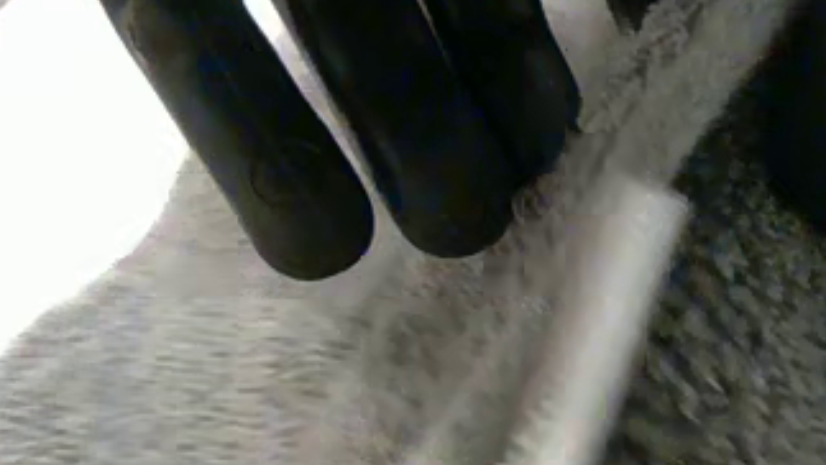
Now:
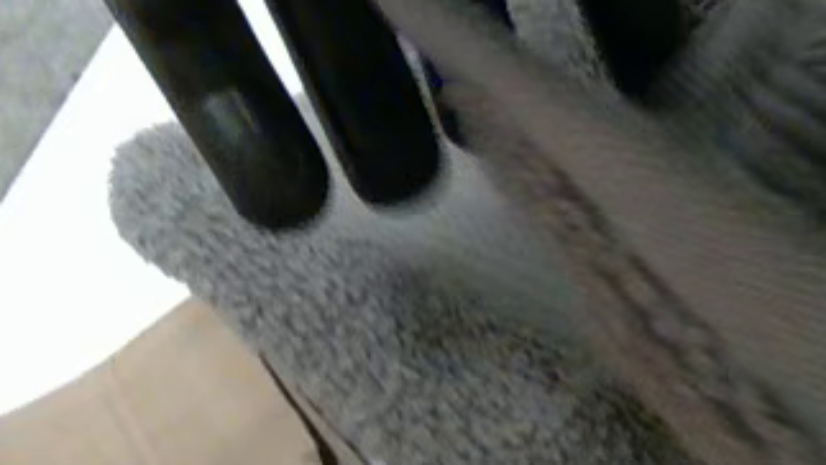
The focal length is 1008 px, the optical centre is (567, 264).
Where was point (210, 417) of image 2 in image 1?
out of view
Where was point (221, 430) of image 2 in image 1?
out of view
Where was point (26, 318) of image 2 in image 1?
out of view
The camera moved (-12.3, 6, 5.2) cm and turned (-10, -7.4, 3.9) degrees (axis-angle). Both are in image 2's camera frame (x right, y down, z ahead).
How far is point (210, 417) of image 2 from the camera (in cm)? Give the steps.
In image 1: out of view, so can't triangulate
Depth ≈ 20.0 cm
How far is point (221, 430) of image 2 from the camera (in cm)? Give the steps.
In image 1: out of view, so can't triangulate
Depth ≈ 19.8 cm
